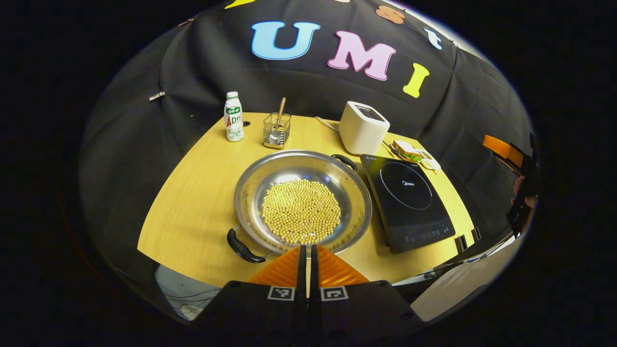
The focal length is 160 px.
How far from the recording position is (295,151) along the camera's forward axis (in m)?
0.368

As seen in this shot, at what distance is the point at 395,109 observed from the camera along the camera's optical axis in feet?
2.561

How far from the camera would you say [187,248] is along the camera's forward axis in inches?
8.30

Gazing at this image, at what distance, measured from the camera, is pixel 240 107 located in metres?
0.428

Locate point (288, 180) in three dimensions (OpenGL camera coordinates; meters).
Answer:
(-0.048, -0.011, -0.376)

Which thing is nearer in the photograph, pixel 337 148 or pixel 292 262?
pixel 292 262

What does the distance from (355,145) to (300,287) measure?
0.510 metres

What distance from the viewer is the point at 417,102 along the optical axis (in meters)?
0.726

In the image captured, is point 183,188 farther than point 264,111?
No

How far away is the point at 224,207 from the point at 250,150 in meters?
0.245

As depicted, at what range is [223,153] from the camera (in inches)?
17.58

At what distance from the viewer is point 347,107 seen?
55.4 centimetres

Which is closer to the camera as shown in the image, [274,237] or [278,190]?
[274,237]

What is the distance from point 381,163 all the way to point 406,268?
35.3 centimetres

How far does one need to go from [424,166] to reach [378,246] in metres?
0.525

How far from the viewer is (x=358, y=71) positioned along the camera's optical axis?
60.4 centimetres

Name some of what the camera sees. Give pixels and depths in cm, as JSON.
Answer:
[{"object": "spoon", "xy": [274, 133], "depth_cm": 46.2}, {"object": "white toaster", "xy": [362, 127], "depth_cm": 45.5}, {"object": "sandwich plate", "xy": [409, 155], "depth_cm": 54.7}, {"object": "milk bottle", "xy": [234, 117], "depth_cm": 42.8}, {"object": "shallow steel pot", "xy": [303, 202], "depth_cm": 34.3}, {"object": "black induction cooktop", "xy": [408, 202], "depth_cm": 33.6}]

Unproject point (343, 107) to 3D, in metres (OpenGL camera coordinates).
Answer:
(0.205, 0.445, -0.781)
